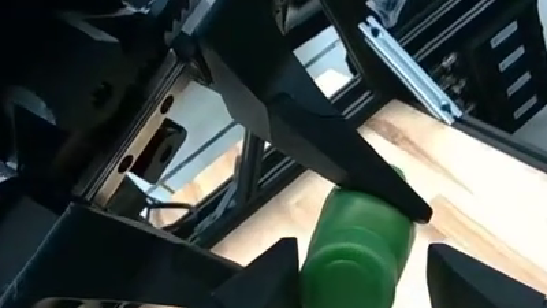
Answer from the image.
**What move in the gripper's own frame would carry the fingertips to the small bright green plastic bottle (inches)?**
Left 0.0 inches, then up 0.3 inches, then back 0.0 inches.

